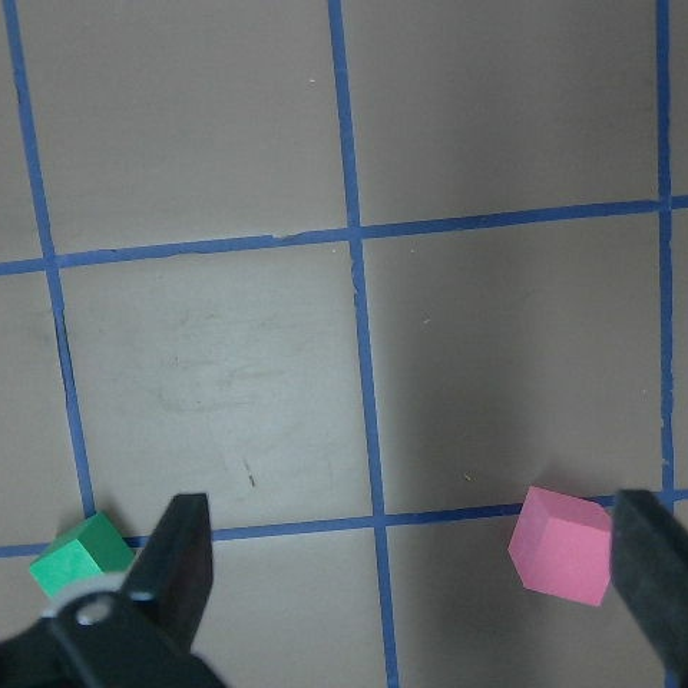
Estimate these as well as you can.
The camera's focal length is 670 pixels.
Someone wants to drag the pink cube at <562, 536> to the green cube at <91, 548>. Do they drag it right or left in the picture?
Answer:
left
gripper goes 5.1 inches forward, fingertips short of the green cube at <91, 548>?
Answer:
Yes
